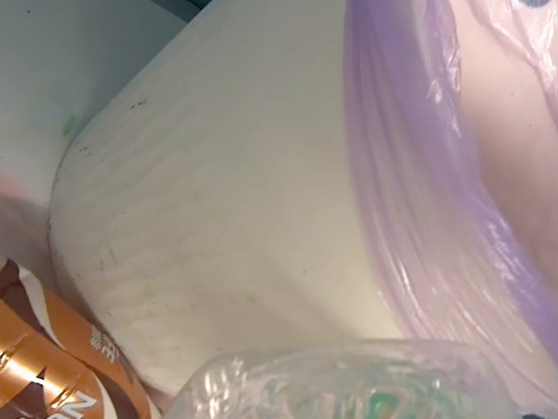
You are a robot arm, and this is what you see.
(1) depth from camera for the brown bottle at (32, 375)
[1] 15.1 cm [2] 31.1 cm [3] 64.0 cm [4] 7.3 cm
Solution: [2]
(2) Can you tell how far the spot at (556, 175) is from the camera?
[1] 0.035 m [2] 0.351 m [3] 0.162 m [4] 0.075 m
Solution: [2]
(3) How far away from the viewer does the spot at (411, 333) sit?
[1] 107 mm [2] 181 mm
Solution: [2]
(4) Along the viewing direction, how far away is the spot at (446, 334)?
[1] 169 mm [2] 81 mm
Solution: [1]
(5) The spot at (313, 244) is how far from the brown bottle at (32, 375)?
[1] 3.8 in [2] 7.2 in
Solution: [2]
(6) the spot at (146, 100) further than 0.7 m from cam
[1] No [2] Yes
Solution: [1]
